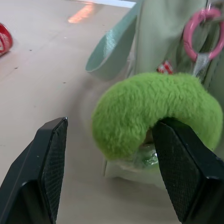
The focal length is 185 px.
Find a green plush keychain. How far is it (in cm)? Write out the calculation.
Pixel: (156, 114)
Edge pixels: (92, 120), (221, 108)
Size in the image = √((221 − 92)² + (120 − 108)²) = 130 px
Actual size ≈ 6.3 cm
Depth = focal length × actual size / size in the image = 185 × 6.3 / 130 = 9.0 cm
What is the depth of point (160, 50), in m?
0.113
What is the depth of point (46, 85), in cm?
28.4
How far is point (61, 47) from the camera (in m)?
0.377
